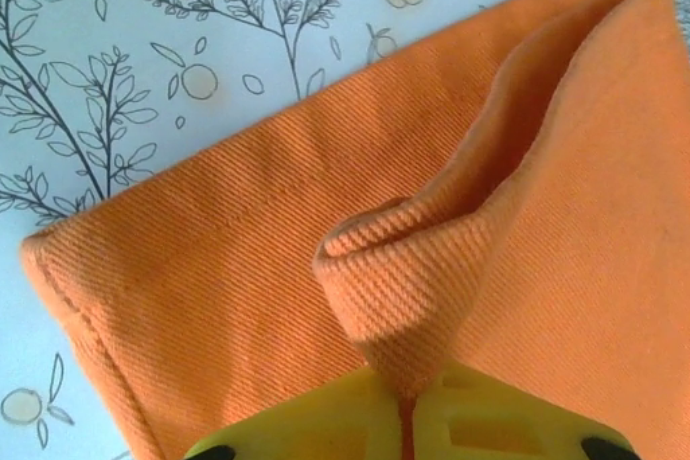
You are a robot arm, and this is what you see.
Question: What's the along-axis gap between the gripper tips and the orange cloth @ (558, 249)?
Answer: 0.075 meters

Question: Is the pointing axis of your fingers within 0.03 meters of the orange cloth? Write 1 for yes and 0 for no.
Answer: 0

